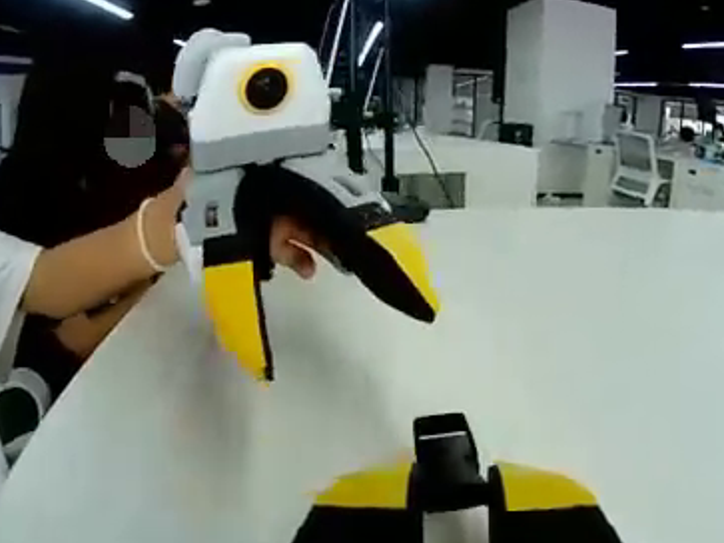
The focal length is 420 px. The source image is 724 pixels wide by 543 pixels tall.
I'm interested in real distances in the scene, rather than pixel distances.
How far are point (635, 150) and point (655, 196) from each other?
0.393 m

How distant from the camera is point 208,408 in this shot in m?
0.193

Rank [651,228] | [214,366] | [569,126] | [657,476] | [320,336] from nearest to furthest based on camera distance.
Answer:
[657,476] < [214,366] < [320,336] < [651,228] < [569,126]

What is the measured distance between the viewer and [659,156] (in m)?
2.545

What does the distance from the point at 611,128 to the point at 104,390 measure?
168.06 inches

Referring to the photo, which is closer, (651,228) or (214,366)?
(214,366)

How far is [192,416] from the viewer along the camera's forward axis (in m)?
0.188

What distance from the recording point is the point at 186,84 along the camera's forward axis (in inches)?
8.15

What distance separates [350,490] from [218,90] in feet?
0.595

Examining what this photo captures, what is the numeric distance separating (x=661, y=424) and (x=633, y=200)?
10.779ft

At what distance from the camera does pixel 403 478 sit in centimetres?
9.8

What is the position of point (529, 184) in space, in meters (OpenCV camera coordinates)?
(0.832, -0.450, 1.980)

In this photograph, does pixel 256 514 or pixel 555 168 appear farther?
pixel 555 168

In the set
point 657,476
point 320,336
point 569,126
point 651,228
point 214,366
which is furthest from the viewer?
point 569,126

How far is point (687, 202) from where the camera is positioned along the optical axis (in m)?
2.205

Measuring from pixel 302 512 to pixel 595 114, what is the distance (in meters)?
4.504

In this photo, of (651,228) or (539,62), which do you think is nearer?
(651,228)

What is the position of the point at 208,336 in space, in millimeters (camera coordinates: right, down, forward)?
(-104, 41, 267)

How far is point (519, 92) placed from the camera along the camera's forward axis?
4.606m

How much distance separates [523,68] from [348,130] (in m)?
4.516

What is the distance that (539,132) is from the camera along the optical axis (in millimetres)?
4313

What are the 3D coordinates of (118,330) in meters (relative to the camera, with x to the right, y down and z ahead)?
(-0.189, 0.041, 0.281)

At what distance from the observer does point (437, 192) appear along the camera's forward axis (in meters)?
2.057
